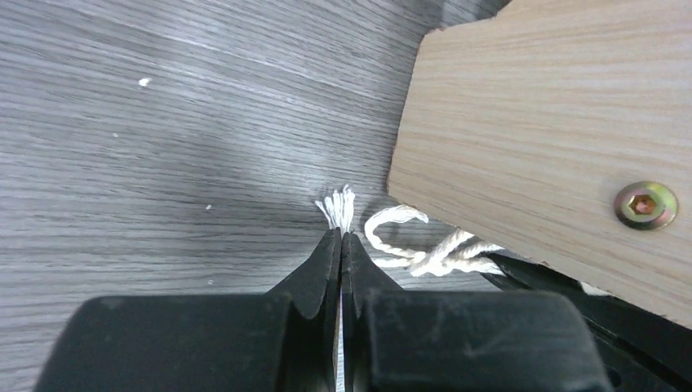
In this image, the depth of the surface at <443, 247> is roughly 0.18 m.
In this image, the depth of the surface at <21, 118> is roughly 0.10 m.
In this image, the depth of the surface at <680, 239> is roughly 0.08 m.
